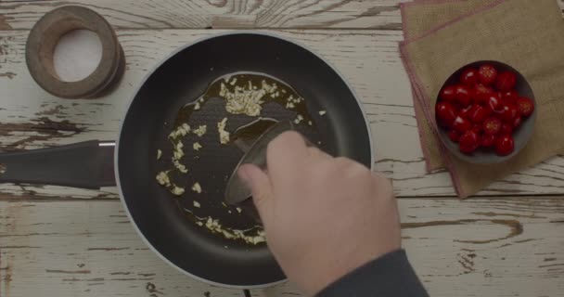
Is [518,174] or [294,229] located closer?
[294,229]

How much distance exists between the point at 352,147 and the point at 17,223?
0.54 metres

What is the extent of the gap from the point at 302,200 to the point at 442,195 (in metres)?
0.36

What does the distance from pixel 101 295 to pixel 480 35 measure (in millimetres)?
724

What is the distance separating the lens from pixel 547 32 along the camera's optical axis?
73 centimetres

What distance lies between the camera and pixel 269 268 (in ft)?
2.32

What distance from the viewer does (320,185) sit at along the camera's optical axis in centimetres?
45

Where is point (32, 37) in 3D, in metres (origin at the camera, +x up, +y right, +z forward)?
(0.16, -0.35, 0.65)

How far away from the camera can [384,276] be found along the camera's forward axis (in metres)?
0.43

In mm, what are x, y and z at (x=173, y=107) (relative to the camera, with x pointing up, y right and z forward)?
(67, -176, 741)

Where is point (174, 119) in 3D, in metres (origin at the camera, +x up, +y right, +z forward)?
(0.05, -0.17, 0.74)

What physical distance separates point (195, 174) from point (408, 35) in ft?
1.33

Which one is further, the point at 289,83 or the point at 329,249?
the point at 289,83

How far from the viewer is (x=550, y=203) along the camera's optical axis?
2.38 feet

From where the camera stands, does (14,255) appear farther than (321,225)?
Yes

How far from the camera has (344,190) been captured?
454 millimetres

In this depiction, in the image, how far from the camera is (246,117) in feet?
2.38

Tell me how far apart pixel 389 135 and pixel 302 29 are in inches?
8.5

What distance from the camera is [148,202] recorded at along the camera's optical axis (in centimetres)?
72

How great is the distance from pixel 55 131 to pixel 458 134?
0.62 metres

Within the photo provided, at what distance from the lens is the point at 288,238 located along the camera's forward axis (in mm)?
444
